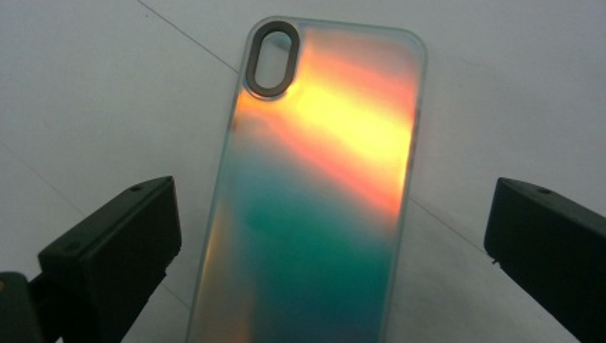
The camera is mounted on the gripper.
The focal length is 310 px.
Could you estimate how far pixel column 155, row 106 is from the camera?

About 0.139 m.

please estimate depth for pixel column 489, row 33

Around 0.129 m.

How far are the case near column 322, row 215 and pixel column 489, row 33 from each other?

They're about 0.103 m apart.

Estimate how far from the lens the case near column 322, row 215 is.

The camera is 0.125 m from the case near column 322, row 215.

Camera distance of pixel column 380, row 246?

Approximately 0.122 m.

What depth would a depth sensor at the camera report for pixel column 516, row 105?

Roughly 0.125 m from the viewpoint.

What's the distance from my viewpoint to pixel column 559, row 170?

Approximately 0.122 m.

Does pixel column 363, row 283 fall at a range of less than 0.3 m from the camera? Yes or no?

yes

